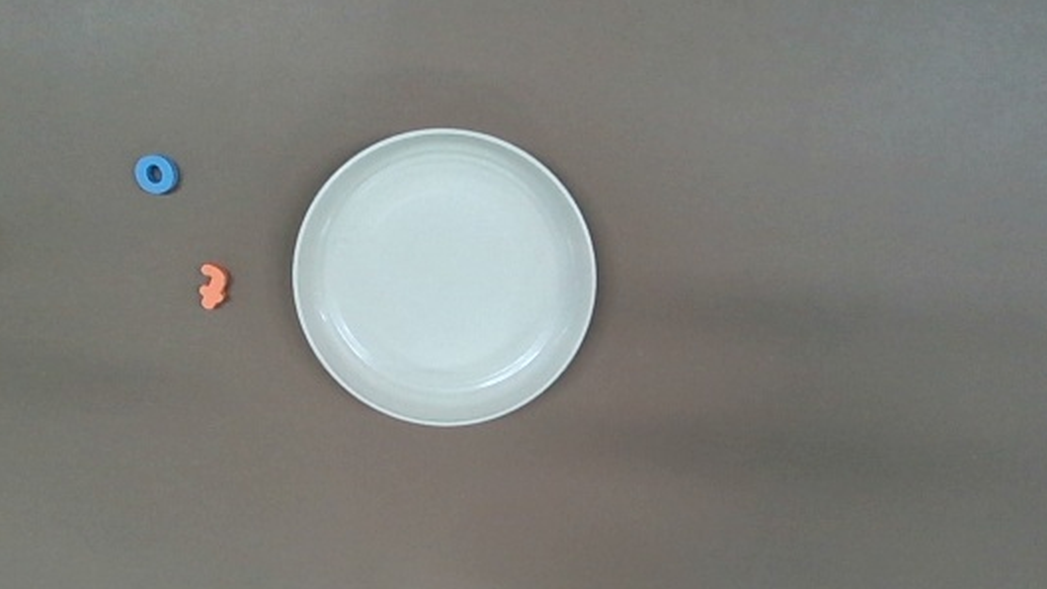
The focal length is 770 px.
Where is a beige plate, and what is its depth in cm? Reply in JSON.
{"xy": [445, 277], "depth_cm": 52.2}
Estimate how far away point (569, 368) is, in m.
0.547
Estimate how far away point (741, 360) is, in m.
0.544
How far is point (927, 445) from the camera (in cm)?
56.5
